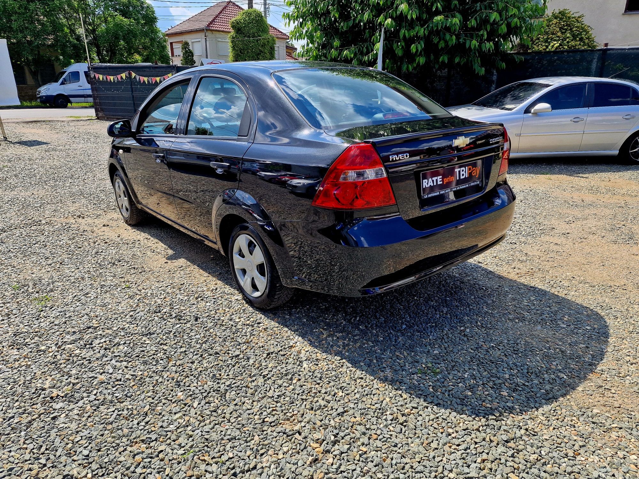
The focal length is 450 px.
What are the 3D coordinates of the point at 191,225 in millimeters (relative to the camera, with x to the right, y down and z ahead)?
(-1084, -118, 3852)

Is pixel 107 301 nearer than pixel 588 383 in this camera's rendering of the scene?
No

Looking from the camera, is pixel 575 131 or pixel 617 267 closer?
pixel 617 267

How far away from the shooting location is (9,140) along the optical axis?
11.7 metres

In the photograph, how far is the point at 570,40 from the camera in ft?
44.1

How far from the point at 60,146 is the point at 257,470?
37.1 feet

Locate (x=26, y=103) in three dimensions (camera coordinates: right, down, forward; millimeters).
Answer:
(-17882, -8282, 27703)

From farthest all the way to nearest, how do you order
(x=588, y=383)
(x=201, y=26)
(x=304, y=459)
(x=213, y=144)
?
(x=201, y=26) > (x=213, y=144) > (x=588, y=383) > (x=304, y=459)

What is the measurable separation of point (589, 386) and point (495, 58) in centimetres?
983

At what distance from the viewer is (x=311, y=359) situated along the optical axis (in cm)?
276

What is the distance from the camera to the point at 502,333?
9.78ft

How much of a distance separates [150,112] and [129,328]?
2306 mm

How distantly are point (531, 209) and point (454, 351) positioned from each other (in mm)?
3532

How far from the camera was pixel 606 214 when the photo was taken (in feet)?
17.8

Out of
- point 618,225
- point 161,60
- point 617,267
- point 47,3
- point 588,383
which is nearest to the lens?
point 588,383

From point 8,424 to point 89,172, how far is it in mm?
6726

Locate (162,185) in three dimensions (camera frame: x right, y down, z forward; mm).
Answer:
(-1417, -489, 4094)

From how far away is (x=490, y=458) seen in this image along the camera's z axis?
2035mm

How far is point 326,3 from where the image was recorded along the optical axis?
9.93 m

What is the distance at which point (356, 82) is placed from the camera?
3.48 metres

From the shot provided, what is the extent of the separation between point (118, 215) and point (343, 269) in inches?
161

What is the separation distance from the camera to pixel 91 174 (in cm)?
795

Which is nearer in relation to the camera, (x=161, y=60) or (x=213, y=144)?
(x=213, y=144)
